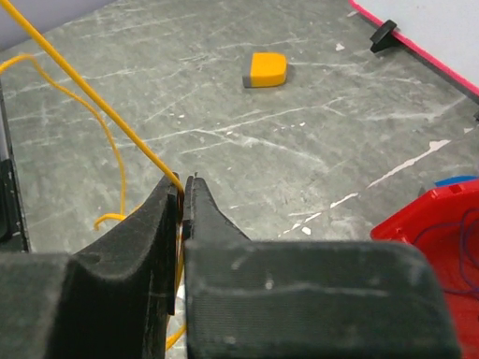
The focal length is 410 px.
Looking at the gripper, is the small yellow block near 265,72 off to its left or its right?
Right.
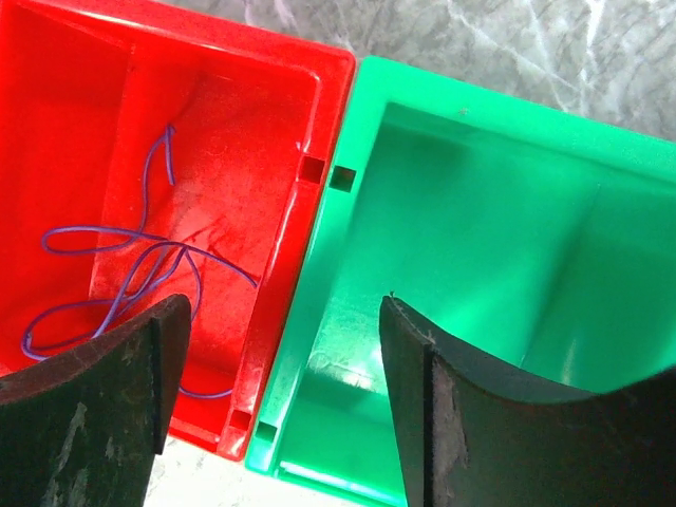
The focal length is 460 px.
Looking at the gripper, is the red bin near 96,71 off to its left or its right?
Left.
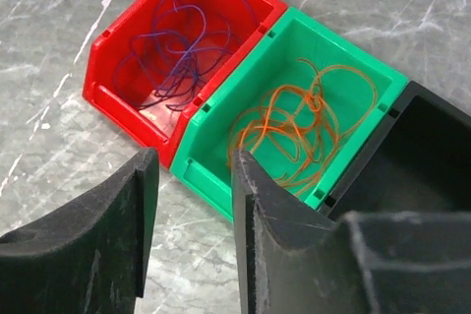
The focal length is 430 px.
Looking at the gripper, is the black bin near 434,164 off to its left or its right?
Right.
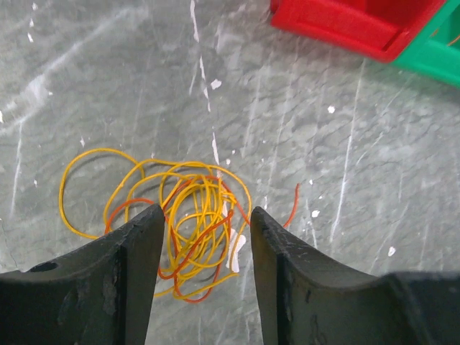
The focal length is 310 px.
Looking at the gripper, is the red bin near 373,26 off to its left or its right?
Right.
